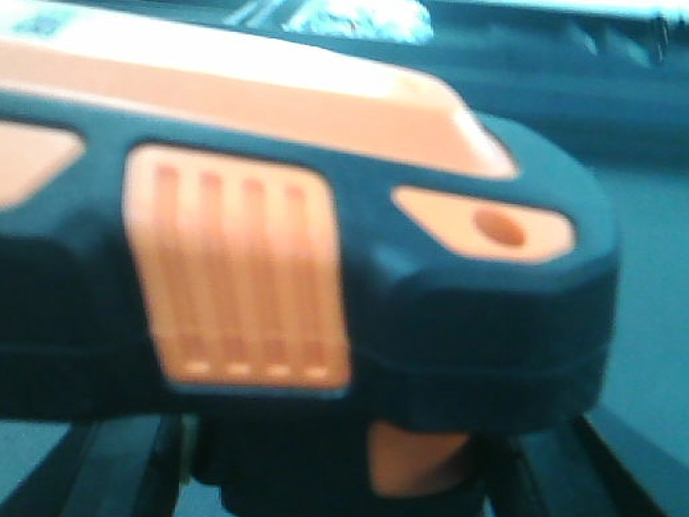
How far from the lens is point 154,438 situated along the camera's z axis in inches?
3.47

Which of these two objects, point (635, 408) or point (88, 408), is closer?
point (88, 408)

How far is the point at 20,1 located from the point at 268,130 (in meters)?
0.04

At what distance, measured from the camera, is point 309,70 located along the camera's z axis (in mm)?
74

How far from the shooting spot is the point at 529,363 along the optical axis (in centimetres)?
6.1

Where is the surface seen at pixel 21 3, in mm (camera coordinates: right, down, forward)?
(-38, -30, 76)

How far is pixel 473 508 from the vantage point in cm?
9.7

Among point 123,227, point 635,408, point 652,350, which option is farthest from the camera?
point 652,350

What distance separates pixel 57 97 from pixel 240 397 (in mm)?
33

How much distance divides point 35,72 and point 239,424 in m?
0.05

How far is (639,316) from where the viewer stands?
498mm

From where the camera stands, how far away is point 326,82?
71 mm

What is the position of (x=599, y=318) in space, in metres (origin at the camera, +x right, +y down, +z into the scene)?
(0.024, 0.006, 0.063)

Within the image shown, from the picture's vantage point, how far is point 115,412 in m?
0.06

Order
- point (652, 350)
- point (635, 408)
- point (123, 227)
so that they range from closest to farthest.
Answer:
1. point (123, 227)
2. point (635, 408)
3. point (652, 350)

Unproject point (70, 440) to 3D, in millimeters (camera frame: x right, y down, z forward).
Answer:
(-36, 24, 87)

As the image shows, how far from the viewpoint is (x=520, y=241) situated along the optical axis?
0.203ft

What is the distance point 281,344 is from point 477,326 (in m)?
0.02

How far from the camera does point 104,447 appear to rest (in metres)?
0.09

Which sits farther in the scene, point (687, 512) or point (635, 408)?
point (635, 408)

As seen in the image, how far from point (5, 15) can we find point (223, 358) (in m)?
0.04

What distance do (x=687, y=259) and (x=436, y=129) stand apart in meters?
0.58
